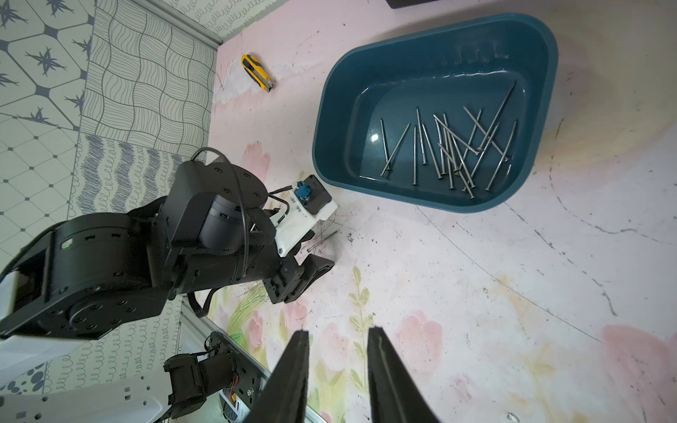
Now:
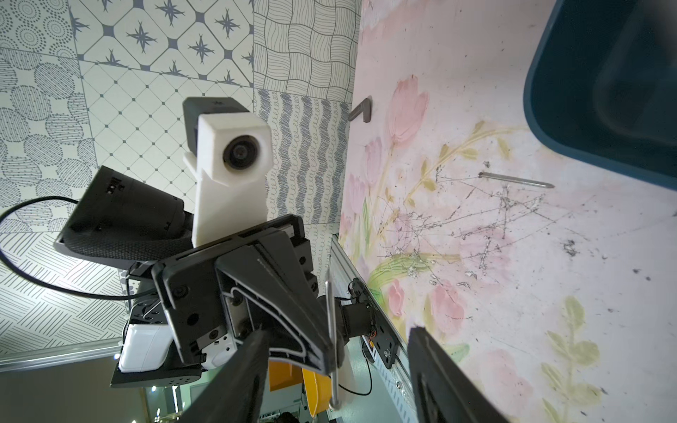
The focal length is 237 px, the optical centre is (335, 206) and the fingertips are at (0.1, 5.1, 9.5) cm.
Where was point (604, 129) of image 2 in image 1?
[349, 175]
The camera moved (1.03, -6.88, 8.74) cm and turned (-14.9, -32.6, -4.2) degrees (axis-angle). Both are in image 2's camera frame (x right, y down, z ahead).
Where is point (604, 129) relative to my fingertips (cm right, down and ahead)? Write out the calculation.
Match in image 1: (349, 175)
Lens distortion: small
Without the rotation = (349, 175) rotated by (14.9, 32.6, 4.2) degrees = (523, 98)
Shift in x = 523 - 604 = -81 px
Pixels from centre = 523 - 335 = 188 px
Depth = (focal length · move right - pixels from centre · move ahead) / shift = (237 · 1.03 - 188 · 8.74) / (-81) = (244.11 - 1643.12) / (-81) = -1399.01 / (-81) = 17.3 cm
Right of the camera ≈ 19.7 cm
Down from the camera ≈ -5.2 cm
Offset = (right, down, depth) - fingertips = (19.7, -5.2, 17.3) - (0.1, 5.1, 9.5) = (19.6, -10.3, 7.8) cm
If I closed now, would that point be between the fingertips? no
